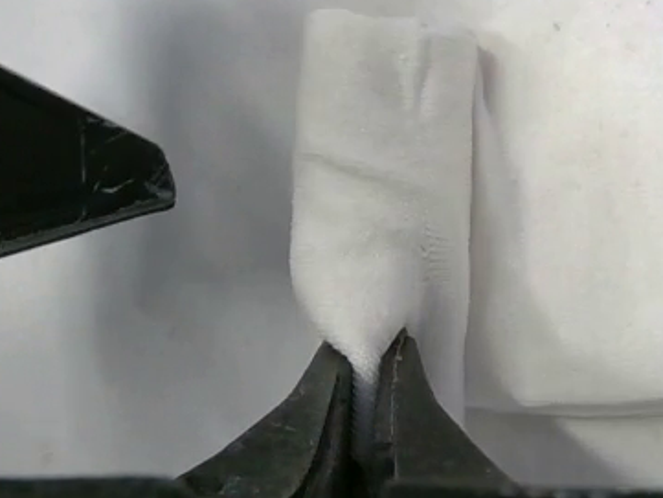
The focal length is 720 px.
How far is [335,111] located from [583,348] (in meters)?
0.069

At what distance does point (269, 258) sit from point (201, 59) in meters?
0.072

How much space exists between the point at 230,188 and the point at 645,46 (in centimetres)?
12.3

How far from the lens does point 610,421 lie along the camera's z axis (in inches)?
5.46

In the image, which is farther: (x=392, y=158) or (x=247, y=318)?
(x=247, y=318)

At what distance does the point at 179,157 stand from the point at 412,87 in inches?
4.14

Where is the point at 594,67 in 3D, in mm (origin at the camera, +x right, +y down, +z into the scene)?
(55, -38, 147)

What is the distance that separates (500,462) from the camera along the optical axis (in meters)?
0.153

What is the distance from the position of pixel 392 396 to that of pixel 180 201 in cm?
14.1

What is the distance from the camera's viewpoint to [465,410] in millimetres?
159

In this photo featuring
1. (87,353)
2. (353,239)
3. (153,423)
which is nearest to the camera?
(353,239)

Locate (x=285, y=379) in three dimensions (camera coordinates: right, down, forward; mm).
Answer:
(-12, 35, 196)

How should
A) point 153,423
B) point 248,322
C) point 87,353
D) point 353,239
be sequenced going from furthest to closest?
point 87,353 → point 153,423 → point 248,322 → point 353,239

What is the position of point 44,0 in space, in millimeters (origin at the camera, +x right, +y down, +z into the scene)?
(-114, -99, 300)

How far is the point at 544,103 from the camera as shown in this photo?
153mm

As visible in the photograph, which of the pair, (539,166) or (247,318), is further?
(247,318)

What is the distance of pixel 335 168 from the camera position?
5.82 inches

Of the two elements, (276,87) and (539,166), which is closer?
(539,166)

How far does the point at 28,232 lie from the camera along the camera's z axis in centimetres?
14.4

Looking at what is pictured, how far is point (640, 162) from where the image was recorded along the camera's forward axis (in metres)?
0.137

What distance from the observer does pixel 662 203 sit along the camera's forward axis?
133 millimetres

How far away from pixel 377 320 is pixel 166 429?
11.5 cm

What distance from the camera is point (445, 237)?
147mm
